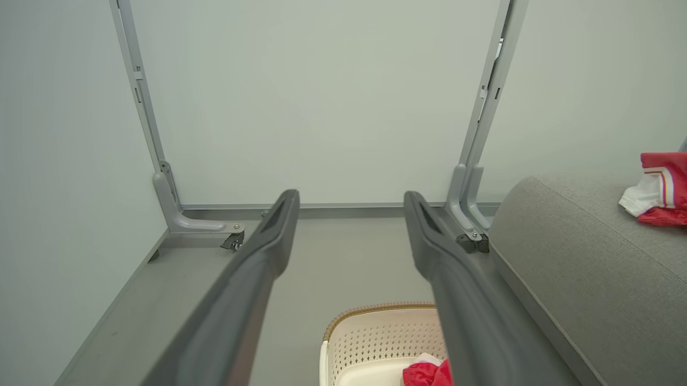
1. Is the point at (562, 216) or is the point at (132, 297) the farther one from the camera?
the point at (132, 297)
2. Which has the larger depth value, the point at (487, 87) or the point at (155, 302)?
the point at (487, 87)
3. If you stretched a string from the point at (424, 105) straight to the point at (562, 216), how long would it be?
45.8 cm
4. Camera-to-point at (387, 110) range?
78.7 cm
